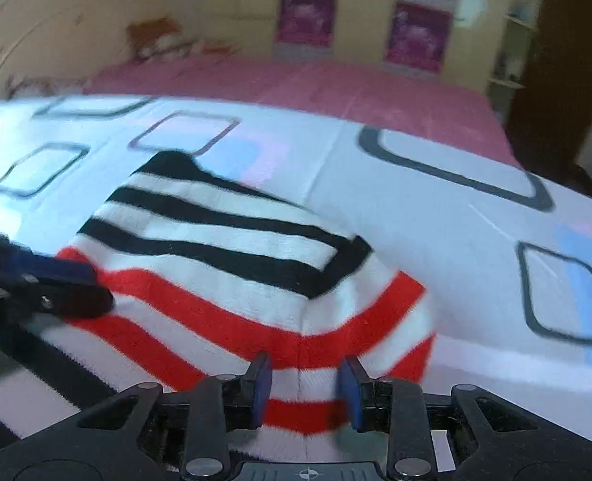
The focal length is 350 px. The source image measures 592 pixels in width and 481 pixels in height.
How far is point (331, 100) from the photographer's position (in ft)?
3.757

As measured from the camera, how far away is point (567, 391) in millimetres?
160

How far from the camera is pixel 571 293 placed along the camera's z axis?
0.739ft

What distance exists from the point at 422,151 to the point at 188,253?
0.293 m

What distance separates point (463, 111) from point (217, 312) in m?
1.387

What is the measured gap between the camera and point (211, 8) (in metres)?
1.976

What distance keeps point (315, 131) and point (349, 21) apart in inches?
77.05

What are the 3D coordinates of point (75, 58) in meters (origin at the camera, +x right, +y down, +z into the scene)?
(-0.957, -0.820, 1.177)

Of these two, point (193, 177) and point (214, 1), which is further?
point (214, 1)

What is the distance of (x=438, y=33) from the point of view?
1.760 metres

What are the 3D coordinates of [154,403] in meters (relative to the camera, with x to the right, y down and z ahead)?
(-0.036, 0.040, 0.076)

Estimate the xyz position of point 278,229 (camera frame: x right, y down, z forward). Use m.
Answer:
(-0.010, -0.007, 0.216)

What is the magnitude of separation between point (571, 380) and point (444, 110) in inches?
49.05

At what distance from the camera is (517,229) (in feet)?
0.927

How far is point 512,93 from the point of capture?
207.6cm

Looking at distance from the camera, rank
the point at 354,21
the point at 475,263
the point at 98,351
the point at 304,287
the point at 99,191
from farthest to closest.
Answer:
1. the point at 354,21
2. the point at 99,191
3. the point at 475,263
4. the point at 304,287
5. the point at 98,351

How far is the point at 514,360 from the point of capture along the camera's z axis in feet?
0.592

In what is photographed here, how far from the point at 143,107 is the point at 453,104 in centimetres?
124.2

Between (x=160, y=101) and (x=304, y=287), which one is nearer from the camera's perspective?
(x=304, y=287)

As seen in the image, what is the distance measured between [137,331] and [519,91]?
9.162 ft

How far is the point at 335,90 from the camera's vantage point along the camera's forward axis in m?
1.243

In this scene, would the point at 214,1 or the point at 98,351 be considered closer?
the point at 98,351

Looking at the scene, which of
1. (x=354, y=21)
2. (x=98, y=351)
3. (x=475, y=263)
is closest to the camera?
(x=98, y=351)
